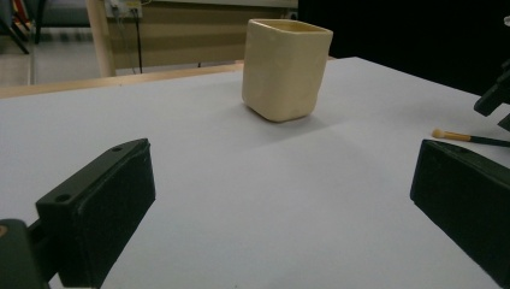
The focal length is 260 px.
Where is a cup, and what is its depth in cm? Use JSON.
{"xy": [288, 43], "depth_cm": 27.7}
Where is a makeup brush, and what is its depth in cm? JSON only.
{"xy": [438, 134], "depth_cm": 35.2}
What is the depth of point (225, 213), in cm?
20.5
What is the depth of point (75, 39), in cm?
327.2
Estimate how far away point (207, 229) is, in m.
0.19
